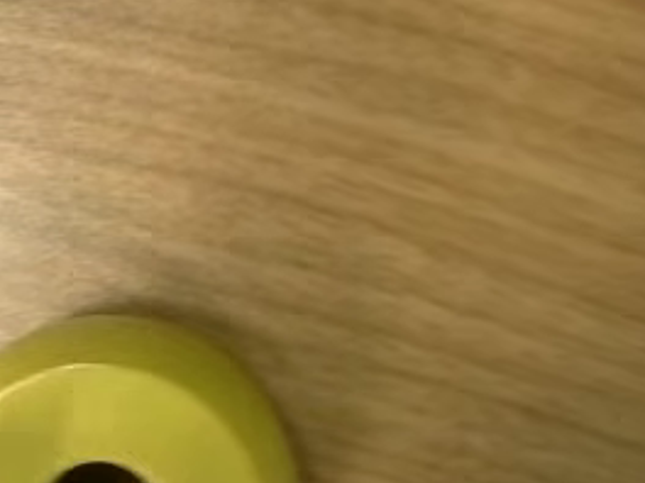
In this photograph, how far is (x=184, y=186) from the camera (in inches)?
5.19

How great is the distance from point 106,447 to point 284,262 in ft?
0.116

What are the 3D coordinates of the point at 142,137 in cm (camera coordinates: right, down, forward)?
(-2.5, -1.4, 13.1)

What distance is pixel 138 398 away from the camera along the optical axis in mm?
115

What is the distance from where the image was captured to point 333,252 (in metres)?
0.134

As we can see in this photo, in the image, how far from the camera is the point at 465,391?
13.7 centimetres

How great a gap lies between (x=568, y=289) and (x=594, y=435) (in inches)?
0.85

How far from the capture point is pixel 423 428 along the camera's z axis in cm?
13.7

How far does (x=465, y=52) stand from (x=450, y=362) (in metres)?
0.044

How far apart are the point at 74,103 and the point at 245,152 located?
0.025m

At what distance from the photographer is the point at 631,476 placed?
0.139m

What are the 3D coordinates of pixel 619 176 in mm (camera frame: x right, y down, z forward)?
(41, -9, 134)

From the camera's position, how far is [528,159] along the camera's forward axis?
133 mm

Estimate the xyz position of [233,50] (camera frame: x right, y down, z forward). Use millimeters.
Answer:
(-12, -27, 130)

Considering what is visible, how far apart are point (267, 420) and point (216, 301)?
0.066 feet

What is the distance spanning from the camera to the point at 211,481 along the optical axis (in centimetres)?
11.6

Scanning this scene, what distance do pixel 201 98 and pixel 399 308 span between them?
0.040 metres

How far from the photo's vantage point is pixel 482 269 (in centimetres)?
13.5
